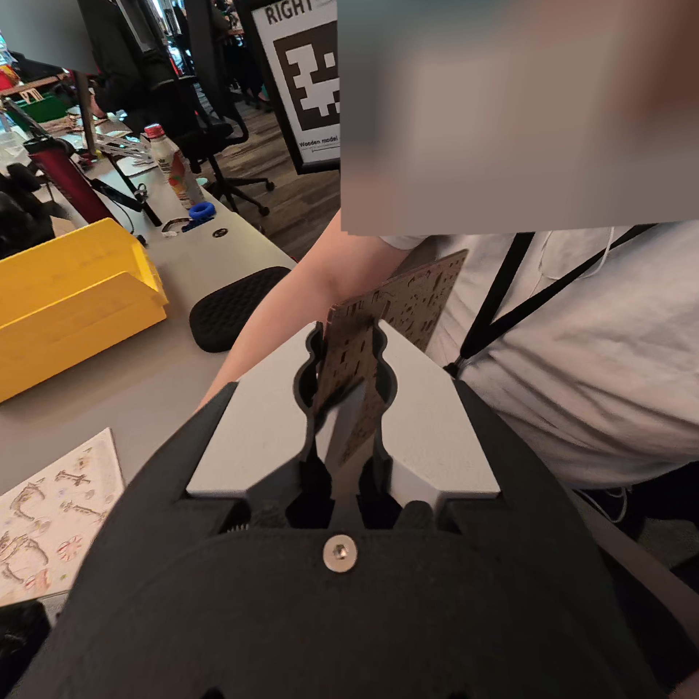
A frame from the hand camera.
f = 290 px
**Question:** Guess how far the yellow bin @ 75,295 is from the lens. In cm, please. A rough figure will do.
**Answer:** Roughly 39 centimeters

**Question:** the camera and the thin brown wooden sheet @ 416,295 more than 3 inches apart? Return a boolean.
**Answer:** True

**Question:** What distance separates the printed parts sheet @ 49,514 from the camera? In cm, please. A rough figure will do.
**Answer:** Roughly 31 centimeters

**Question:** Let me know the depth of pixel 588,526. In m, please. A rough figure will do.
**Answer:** Roughly 0.24 meters

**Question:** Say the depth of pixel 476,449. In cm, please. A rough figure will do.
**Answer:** Roughly 7 centimeters

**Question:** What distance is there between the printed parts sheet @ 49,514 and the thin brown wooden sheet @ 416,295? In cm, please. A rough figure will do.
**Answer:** Roughly 44 centimeters

